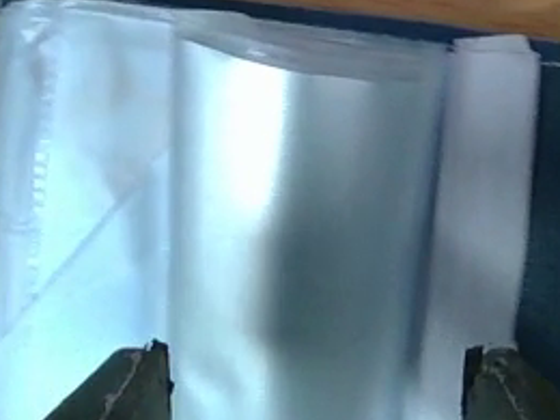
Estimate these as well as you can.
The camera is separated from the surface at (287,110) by ten centimetres.
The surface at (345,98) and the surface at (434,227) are three centimetres apart.
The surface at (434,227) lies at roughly twelve centimetres from the camera.
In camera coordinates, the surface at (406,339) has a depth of twelve centimetres.
